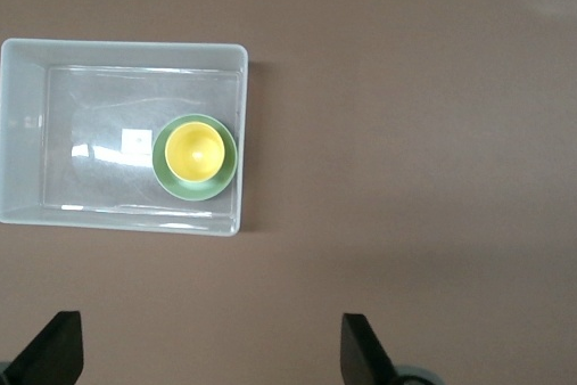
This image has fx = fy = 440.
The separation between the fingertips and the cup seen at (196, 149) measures 43.2 cm.
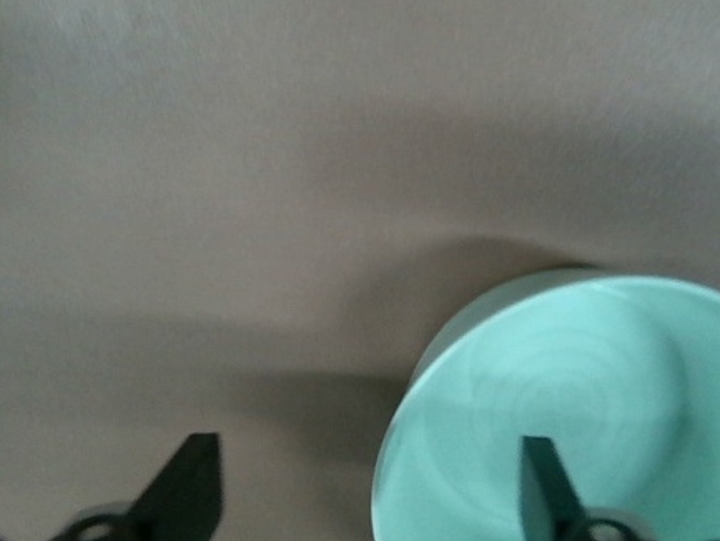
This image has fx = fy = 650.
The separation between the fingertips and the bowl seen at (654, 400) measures 9.1 cm.
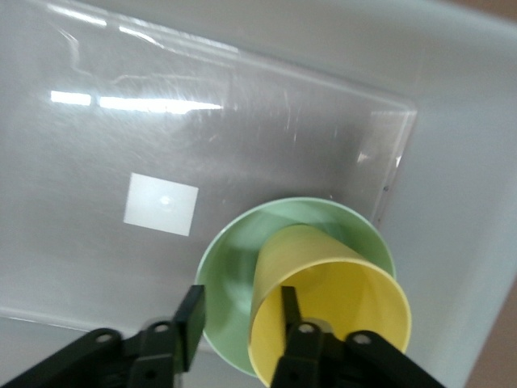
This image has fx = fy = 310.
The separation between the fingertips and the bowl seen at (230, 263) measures 5.4 cm.
